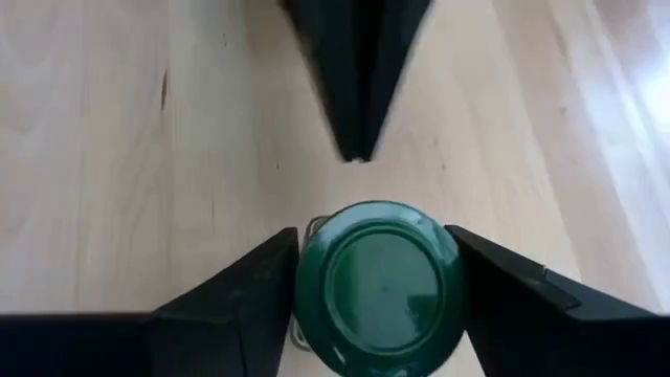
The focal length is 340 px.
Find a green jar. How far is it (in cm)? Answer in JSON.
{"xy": [380, 289], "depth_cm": 7.8}
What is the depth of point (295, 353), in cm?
17.1
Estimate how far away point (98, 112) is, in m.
0.19
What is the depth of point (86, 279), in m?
0.17
